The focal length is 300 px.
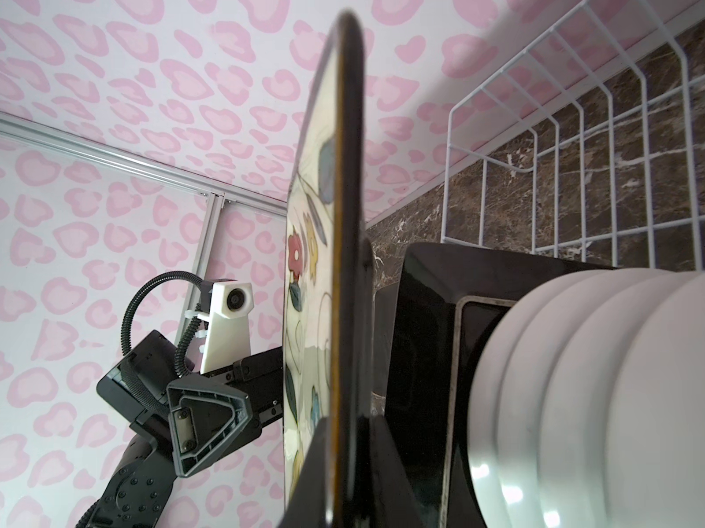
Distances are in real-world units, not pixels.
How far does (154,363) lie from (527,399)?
323 millimetres

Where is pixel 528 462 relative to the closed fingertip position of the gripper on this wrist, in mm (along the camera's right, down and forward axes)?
(91, 43, 56)

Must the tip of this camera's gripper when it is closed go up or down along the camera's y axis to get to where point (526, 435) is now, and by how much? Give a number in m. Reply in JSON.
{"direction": "down", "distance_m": 0.032}

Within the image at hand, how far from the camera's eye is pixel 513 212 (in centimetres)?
40.4

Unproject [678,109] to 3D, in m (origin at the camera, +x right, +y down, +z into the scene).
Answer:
(0.293, -0.131, 0.271)

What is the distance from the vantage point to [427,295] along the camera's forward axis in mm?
201

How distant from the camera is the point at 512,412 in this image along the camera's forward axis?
0.527ft

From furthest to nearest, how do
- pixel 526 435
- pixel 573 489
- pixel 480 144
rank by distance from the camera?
pixel 480 144 → pixel 526 435 → pixel 573 489

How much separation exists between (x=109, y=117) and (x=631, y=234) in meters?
0.823

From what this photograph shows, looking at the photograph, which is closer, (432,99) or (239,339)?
(239,339)

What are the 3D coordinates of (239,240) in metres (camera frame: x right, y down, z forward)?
(-0.298, -0.058, 0.769)

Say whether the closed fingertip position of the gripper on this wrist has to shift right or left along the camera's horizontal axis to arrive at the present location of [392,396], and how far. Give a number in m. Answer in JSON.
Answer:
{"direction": "right", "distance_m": 0.030}

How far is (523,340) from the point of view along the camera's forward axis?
6.71 inches

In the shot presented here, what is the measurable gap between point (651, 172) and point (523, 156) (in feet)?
0.488

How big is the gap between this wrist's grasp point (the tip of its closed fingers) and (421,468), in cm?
11.9

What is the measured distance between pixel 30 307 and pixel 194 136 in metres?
0.457

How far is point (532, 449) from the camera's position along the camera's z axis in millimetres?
150

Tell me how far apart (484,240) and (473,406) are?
309 millimetres

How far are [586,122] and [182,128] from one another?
0.650 meters

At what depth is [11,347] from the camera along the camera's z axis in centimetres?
55.5

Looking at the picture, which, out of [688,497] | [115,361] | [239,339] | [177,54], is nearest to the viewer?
[688,497]

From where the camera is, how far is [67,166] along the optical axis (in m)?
0.635

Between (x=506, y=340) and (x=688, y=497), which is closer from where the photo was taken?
(x=688, y=497)

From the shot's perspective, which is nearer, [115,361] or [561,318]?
[561,318]

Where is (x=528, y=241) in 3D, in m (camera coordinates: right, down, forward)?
(0.220, -0.026, 0.376)

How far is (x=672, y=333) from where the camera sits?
0.123 m

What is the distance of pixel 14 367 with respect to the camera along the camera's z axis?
0.552 m
